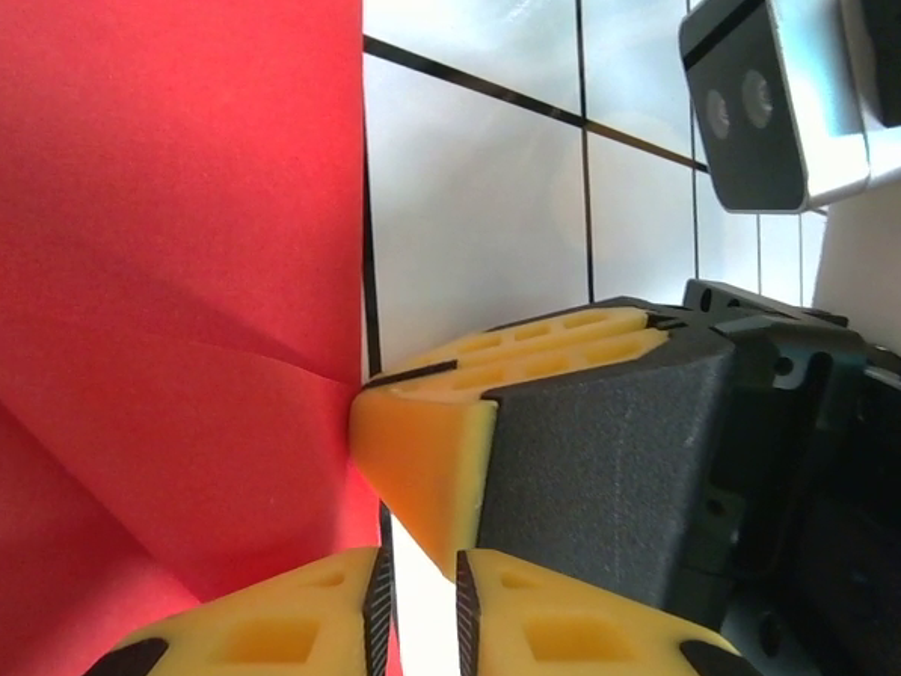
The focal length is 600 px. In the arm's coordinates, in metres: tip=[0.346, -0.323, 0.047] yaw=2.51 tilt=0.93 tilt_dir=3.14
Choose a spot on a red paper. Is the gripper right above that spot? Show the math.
Red paper: pixel (148, 165)
Spot straight below the gripper: (288, 533)
Offset right in the picture ≈ -0.029 m
Offset up in the picture ≈ 0.067 m
Picture right, in the arm's axes = (cos(yaw), sin(yaw)) = (cos(2.51), sin(2.51)) = (-0.807, 0.590)
Picture up, in the arm's axes = (-sin(yaw), cos(yaw)) = (-0.590, -0.807)
Move = offset right × picture right + offset up × picture up = -0.029 × (-0.807, 0.590) + 0.067 × (-0.590, -0.807) = (-0.016, -0.071) m
Goal = tip + move = (0.346, -0.323) + (-0.016, -0.071) = (0.330, -0.394) m
Length of the move = √((-0.016)² + (-0.071)²) = 0.073 m
Lined up (within 0.02 m)? 0.073 ≥ 0.02, so no
